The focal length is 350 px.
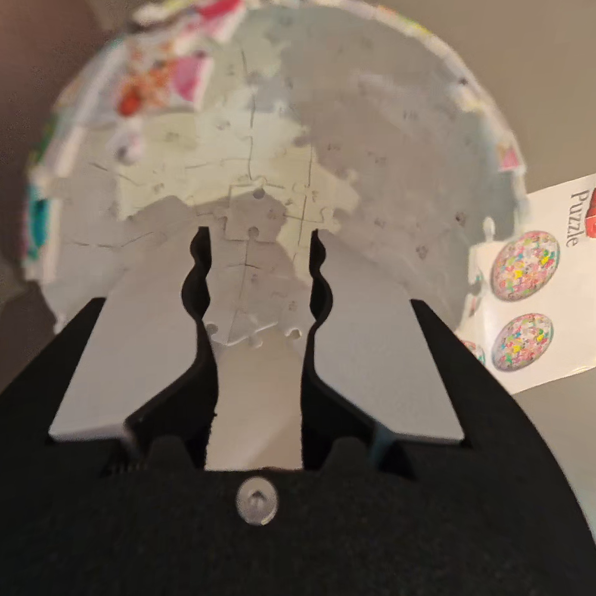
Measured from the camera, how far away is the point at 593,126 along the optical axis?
0.618 feet

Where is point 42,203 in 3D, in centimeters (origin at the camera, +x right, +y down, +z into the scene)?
(-5.1, -1.9, 6.1)

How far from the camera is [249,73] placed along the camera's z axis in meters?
0.08

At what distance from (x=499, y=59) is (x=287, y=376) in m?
0.20

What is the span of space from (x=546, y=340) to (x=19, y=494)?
293mm

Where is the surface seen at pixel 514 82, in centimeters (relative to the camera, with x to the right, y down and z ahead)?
(10.2, -10.4, 16.8)

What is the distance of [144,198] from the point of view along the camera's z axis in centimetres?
9.8

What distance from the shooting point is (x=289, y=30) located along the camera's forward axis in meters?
0.07

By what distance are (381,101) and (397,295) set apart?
5.0 cm

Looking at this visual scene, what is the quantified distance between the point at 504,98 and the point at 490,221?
124 mm

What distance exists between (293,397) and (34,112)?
8.25 inches

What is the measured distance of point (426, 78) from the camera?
0.07 m

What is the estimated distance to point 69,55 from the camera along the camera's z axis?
0.397 ft

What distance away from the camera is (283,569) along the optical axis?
0.154 feet

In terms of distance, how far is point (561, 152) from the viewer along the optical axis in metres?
0.19

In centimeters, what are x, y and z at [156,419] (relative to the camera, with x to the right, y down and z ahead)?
(-2.7, 2.2, 6.5)

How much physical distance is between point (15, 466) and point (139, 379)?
23mm

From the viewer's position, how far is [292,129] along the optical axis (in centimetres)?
10.9
